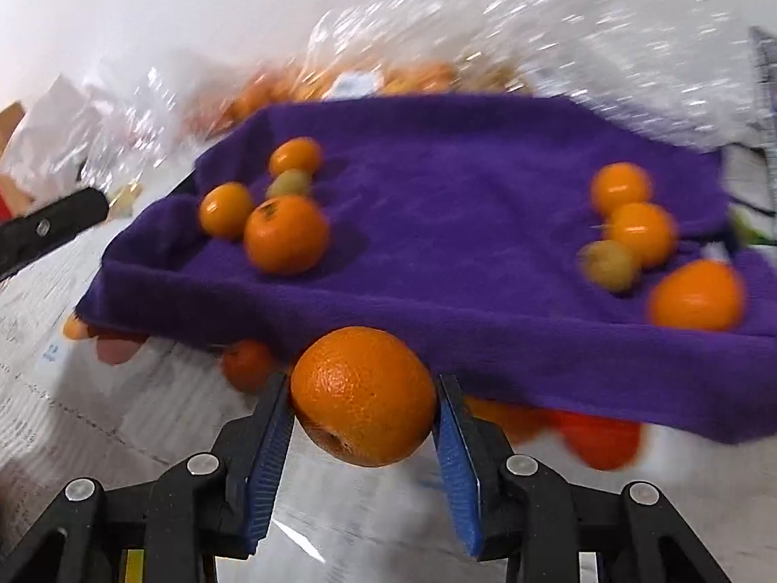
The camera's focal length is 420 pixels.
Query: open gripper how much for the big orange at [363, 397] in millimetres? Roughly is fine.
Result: 40
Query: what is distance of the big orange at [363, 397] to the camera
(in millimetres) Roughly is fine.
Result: 101
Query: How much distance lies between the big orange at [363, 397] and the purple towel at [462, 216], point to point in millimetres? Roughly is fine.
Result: 150
